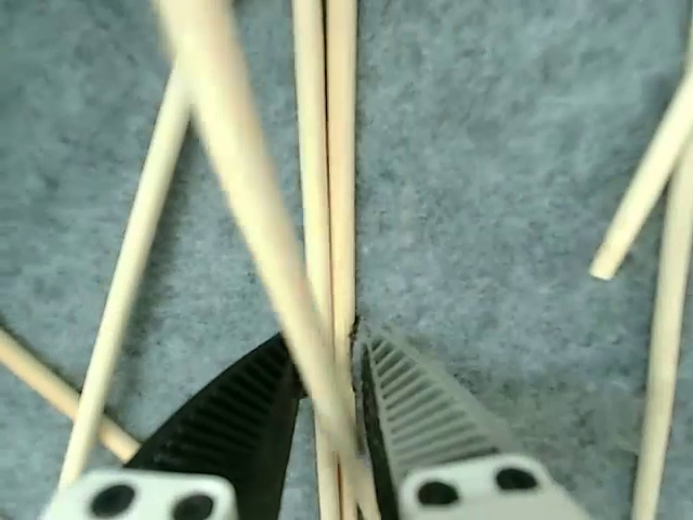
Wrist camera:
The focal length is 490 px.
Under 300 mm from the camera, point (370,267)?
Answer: Yes.
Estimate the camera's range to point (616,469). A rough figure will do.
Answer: 139 mm.
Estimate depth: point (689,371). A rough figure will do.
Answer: 118 mm.
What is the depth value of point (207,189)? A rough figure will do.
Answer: 112 mm.
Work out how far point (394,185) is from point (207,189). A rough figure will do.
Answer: 43 mm.
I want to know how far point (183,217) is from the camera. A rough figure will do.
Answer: 114 mm.
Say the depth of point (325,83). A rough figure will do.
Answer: 104 mm.
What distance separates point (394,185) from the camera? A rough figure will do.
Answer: 110 mm.
